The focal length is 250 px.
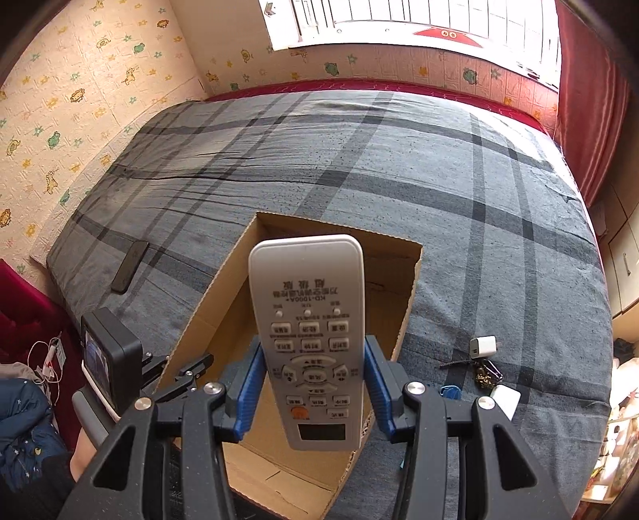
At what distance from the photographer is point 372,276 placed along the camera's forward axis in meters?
0.33

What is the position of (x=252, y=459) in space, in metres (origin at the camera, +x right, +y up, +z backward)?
(-0.077, -0.222, -0.233)

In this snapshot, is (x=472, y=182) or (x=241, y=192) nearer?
(x=472, y=182)

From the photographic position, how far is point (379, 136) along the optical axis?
54.9 cm

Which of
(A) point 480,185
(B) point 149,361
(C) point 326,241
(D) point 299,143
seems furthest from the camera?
(D) point 299,143

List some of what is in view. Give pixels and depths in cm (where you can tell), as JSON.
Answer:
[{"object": "small white charger", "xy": [482, 346], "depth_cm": 25.3}, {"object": "red curtain", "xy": [590, 119]}, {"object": "white remote control", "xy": [309, 303], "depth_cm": 9.8}, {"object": "open cardboard box", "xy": [231, 308], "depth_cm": 30.9}]

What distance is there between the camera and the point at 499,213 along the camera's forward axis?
0.37m

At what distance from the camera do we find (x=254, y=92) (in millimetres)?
1081

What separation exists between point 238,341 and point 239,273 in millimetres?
108

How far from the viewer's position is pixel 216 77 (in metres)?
1.15

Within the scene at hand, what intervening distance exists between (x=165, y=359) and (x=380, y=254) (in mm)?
283

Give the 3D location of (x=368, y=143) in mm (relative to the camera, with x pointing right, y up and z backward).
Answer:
(133, 336, -540)

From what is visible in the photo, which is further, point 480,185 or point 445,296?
point 480,185

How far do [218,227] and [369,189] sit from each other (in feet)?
1.06

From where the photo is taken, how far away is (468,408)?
2.69 inches

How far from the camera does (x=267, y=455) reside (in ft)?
0.83

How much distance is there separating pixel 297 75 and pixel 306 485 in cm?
160.0

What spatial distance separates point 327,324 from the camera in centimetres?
10.0
